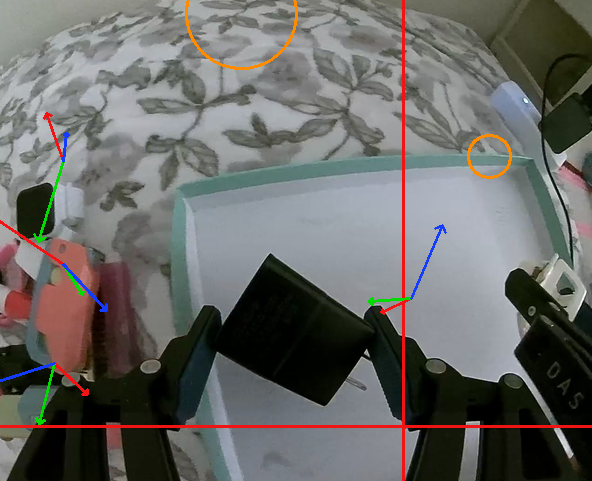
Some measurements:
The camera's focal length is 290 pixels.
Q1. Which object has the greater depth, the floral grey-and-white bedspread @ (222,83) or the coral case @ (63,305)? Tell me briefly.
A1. That would be the floral grey-and-white bedspread.

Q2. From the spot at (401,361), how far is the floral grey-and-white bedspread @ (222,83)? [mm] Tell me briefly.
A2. Just about 220 mm.

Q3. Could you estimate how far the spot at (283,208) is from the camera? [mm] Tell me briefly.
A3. Approximately 169 mm.

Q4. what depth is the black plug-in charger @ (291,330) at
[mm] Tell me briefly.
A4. Its depth is about 98 mm.

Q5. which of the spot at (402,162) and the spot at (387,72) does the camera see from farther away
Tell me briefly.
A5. I think the spot at (387,72).

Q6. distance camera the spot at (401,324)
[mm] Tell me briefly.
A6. Its depth is about 156 mm.

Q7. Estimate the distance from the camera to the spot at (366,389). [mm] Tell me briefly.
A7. 143 mm, roughly.

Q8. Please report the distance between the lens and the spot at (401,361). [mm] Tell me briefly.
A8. It's about 81 mm away.

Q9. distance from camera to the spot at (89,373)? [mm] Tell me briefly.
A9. It's 112 mm away.

